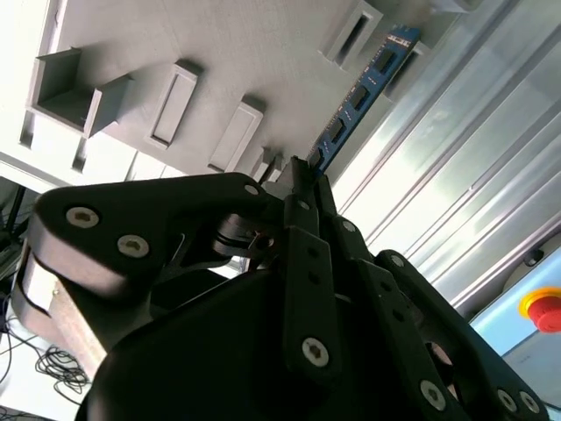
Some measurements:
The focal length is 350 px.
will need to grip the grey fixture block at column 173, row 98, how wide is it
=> 1.7 cm
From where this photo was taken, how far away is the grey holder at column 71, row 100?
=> 22.3 cm
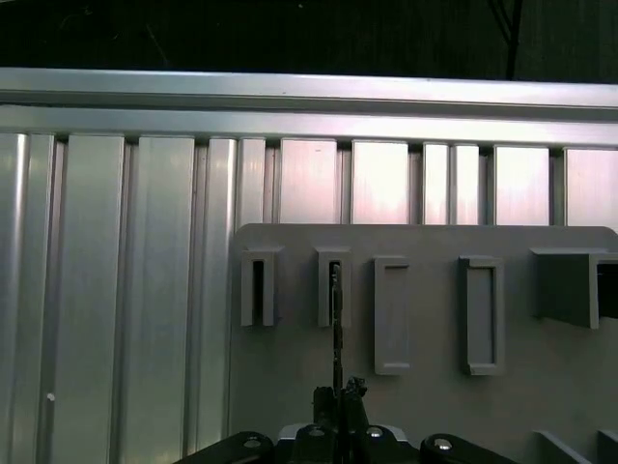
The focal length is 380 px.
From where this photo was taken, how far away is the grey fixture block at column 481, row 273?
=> 19.4 cm
